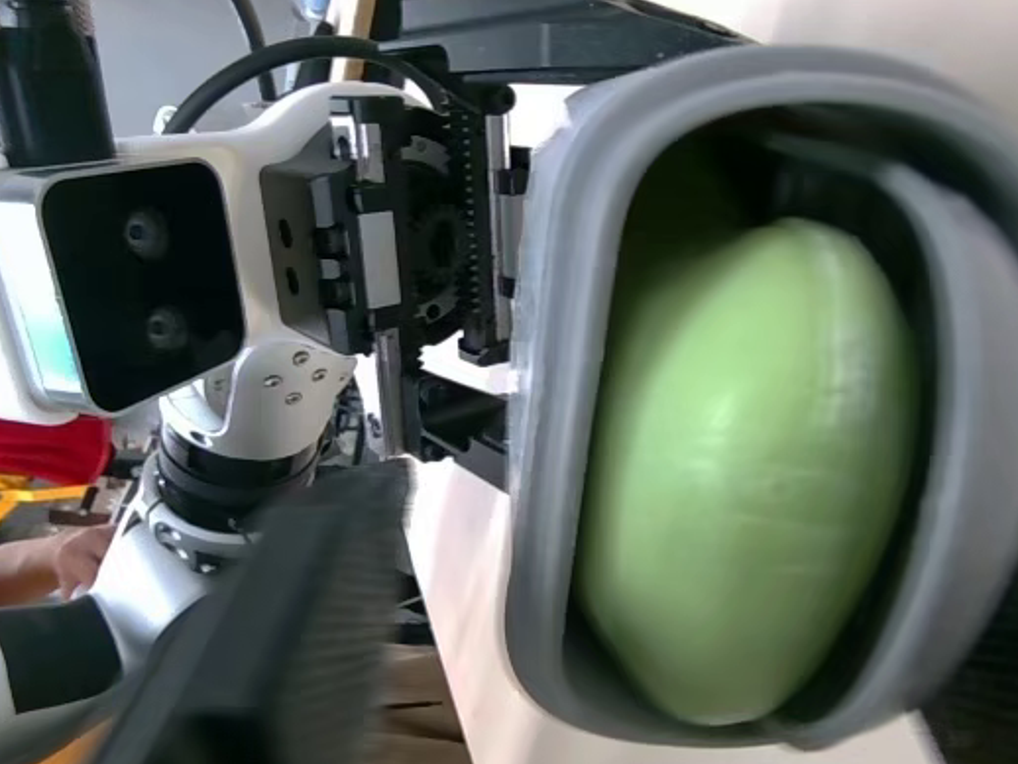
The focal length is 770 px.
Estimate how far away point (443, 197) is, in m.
0.174
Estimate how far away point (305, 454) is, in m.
0.282
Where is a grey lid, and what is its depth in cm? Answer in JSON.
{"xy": [895, 138], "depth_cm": 6.3}
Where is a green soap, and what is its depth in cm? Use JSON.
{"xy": [755, 429], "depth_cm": 5.6}
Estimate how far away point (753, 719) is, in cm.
6.7
